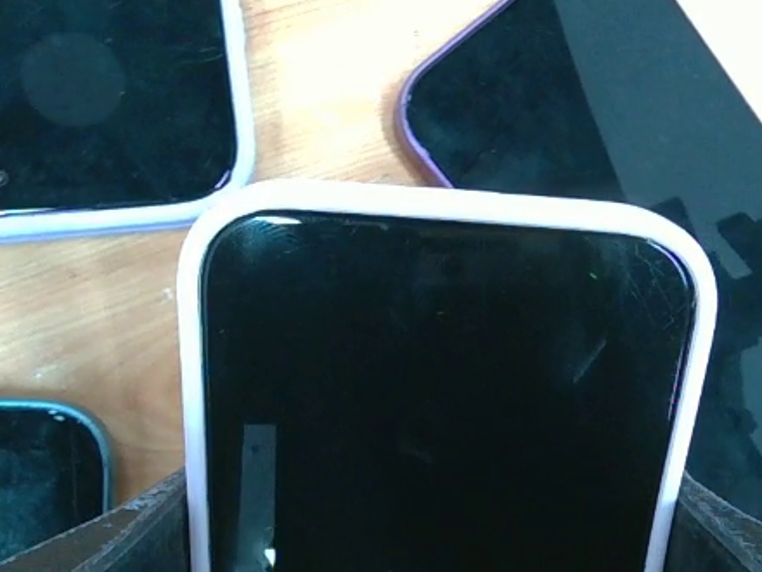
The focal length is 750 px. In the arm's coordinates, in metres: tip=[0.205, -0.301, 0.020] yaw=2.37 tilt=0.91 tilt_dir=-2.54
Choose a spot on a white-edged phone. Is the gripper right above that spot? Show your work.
White-edged phone: at (11, 97)
Spot straight below the gripper: (428, 471)
Error right in the picture ≈ -0.076 m
Error up in the picture ≈ 0.067 m
Picture right, in the arm's axes = (cos(yaw), sin(yaw)) = (cos(2.37), sin(2.37)) = (-0.717, 0.697)
Picture up, in the arm's axes = (-sin(yaw), cos(yaw)) = (-0.697, -0.717)
Move = error right · picture right + error up · picture up = -0.076 · (-0.717, 0.697) + 0.067 · (-0.697, -0.717) = (0.008, -0.101) m
Goal = tip + move = (0.205, -0.301) + (0.008, -0.101) = (0.213, -0.402) m
Distance to move = √(0.008² + (-0.101)²) = 0.101 m
Lined up (within 0.02 m)? 0.101 ≥ 0.02, so no
